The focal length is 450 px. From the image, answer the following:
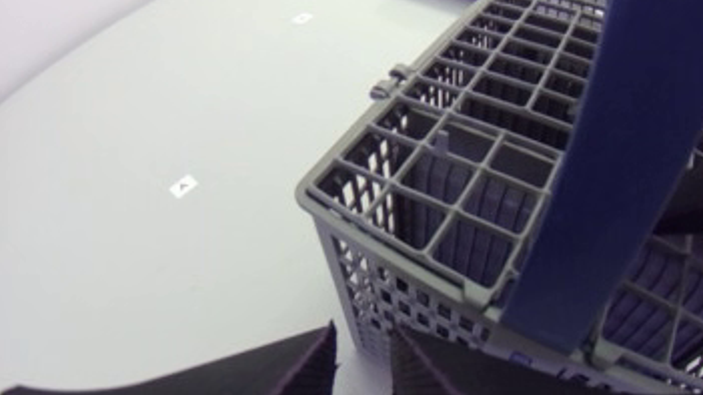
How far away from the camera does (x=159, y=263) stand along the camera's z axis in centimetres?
26.3

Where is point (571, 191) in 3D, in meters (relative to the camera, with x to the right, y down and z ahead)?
(0.034, -0.001, 0.064)

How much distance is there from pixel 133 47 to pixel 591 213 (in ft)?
1.717

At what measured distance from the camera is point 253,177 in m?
0.300

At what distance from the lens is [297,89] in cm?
36.0

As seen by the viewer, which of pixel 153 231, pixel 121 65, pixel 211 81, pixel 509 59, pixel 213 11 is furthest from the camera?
pixel 213 11

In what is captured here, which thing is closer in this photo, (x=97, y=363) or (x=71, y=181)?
(x=97, y=363)

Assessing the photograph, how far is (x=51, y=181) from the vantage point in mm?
332

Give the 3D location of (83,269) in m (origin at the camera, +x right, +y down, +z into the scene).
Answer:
(-0.182, 0.047, 0.267)

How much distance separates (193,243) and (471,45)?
0.199 metres

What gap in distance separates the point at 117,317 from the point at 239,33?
1.028 feet

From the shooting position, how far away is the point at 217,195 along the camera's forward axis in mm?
294

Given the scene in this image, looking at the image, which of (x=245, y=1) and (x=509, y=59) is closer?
(x=509, y=59)

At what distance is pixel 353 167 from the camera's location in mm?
133

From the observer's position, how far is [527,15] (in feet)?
0.587

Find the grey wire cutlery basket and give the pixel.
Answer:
(339,211)

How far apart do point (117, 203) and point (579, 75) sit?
0.302 meters

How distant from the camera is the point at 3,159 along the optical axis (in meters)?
0.368
